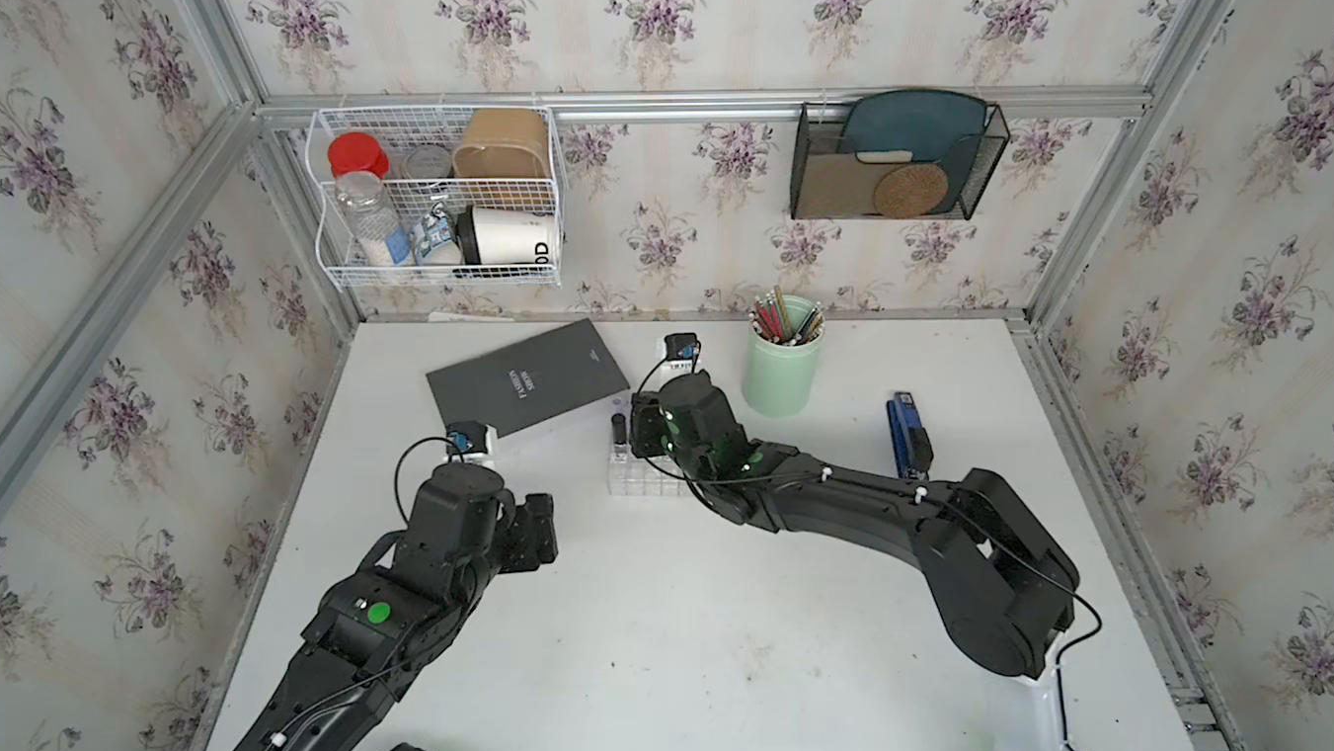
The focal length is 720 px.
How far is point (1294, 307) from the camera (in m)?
0.798
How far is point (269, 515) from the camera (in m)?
1.021
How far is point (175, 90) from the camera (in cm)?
83.5
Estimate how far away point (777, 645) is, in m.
0.874
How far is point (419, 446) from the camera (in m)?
0.612
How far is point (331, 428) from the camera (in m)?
1.101
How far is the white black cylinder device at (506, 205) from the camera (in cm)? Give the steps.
True span ≈ 9.7 cm
Edges: (469, 204), (543, 206)
Apparent span = sqrt((543 - 469)^2 + (206 - 204)^2) = 74 px
Distance from the camera = focal length * true span / apparent span = 720 * 9.7 / 74 = 94.4 cm
